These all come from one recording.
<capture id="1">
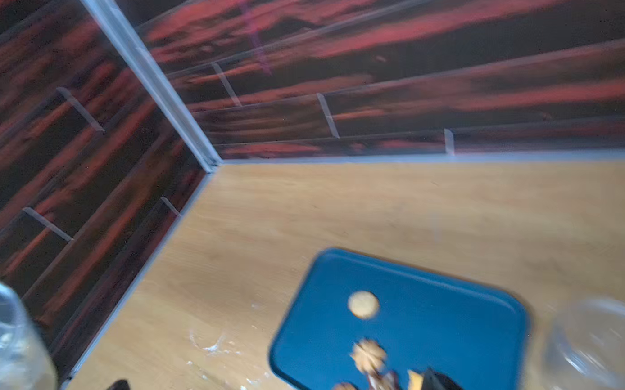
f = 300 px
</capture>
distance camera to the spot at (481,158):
0.591 m.
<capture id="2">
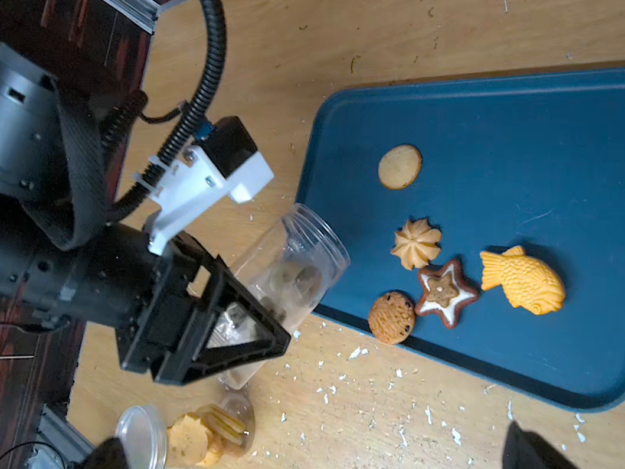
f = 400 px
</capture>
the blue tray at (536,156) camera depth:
0.305 m.
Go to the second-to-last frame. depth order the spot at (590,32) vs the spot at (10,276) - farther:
The spot at (10,276).
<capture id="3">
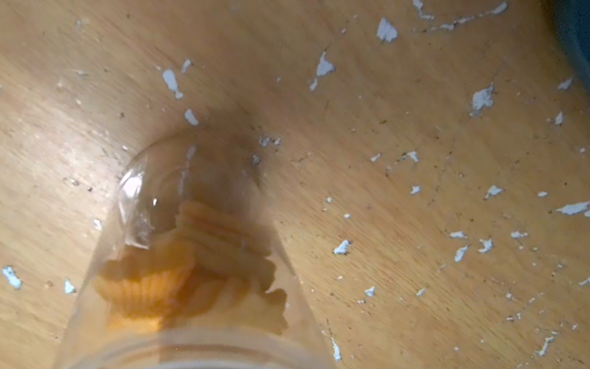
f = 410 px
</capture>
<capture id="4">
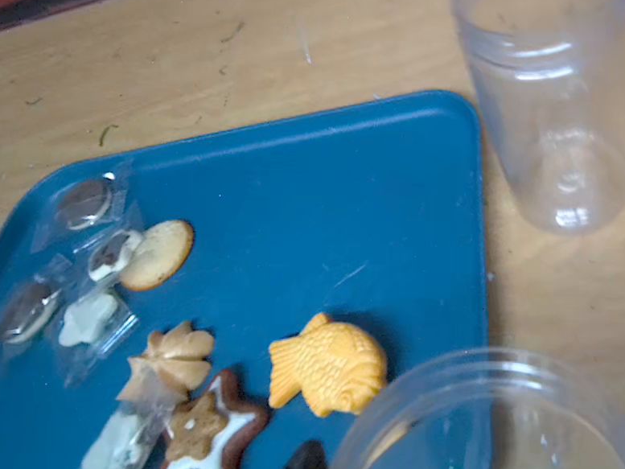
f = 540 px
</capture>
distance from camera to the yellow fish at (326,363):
0.250 m.
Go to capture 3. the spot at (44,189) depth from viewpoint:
0.145 m.
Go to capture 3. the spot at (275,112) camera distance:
0.164 m.
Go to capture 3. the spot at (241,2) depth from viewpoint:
0.147 m.
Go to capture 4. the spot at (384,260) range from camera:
0.280 m.
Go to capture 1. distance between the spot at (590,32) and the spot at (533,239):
0.246 m.
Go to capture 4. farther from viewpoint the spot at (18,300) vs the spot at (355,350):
The spot at (18,300).
